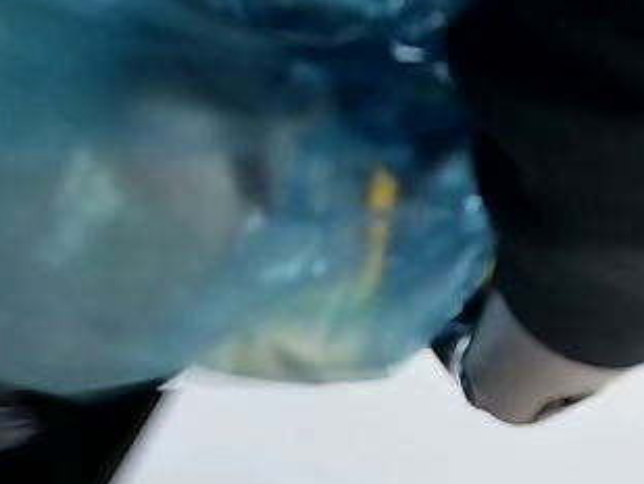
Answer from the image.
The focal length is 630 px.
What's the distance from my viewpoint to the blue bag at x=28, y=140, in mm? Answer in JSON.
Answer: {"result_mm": 83}
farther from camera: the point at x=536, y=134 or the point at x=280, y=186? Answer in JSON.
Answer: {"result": "point at x=280, y=186"}
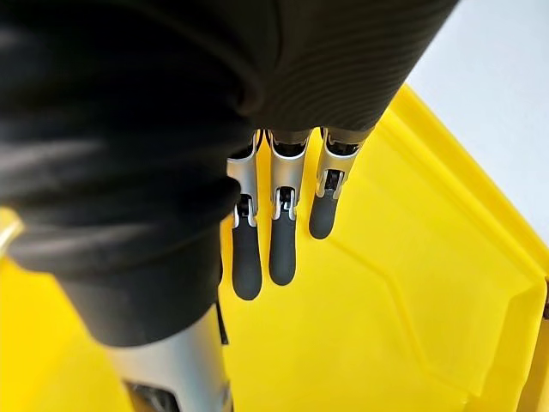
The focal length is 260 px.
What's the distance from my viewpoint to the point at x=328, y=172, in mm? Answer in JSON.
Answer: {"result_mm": 131}
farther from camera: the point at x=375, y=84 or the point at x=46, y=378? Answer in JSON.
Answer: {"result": "point at x=46, y=378"}
